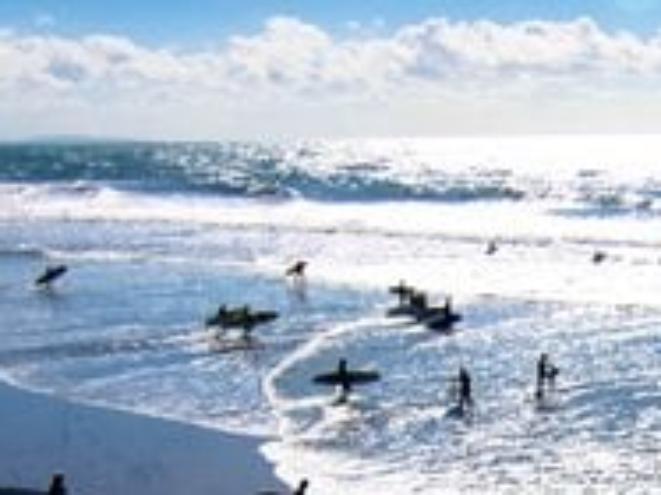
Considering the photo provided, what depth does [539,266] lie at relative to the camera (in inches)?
2529

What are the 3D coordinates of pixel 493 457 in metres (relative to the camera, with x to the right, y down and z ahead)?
(3.30, 4.28, 26.07)

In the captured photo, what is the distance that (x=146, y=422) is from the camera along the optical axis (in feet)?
99.5

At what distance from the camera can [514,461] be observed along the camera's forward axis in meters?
25.7

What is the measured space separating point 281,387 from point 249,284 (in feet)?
80.6

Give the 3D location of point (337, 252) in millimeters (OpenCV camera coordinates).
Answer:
(563, 373, 74692)

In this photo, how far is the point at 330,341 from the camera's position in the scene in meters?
42.5

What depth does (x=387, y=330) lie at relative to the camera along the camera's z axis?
44.1 metres

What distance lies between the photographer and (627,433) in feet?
91.0

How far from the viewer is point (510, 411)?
30.4 metres

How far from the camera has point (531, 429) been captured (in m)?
28.5

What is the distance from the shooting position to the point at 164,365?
124ft

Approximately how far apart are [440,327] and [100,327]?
37.6 feet

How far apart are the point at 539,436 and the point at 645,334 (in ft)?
50.3

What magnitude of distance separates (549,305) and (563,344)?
948 cm

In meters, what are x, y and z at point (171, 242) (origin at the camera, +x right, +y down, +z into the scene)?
(-9.18, -0.15, 80.78)

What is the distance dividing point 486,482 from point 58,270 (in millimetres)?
35218

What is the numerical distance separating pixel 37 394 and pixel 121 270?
100 feet
